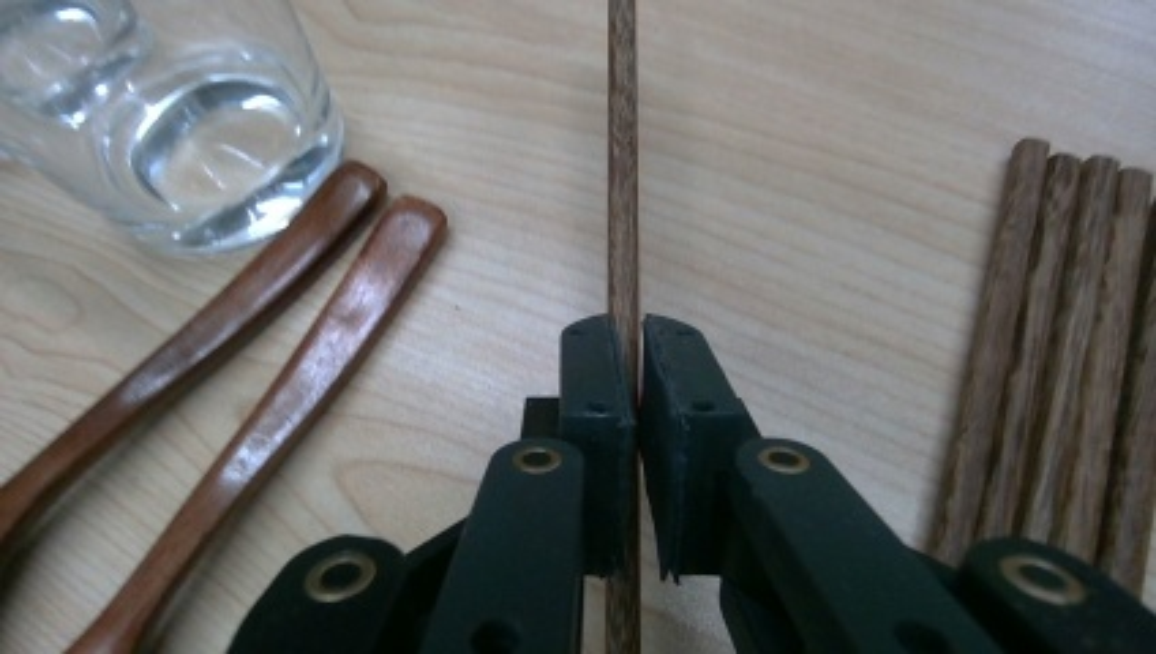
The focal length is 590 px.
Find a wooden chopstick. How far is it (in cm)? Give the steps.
Location: (287, 265)
Edge pixels: (164, 344), (198, 380)
Span in the image = √((198 − 164)² + (380 − 344)²) = 50 px
Actual span ≈ 1.1 cm
Distance = focal length × actual span ÷ span in the image = 590 × 1.1 ÷ 50 = 13.0 cm
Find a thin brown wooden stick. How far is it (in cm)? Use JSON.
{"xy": [988, 361], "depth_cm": 12.4}
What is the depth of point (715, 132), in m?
0.161
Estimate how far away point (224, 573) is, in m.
0.120
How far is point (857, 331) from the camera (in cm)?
13.4
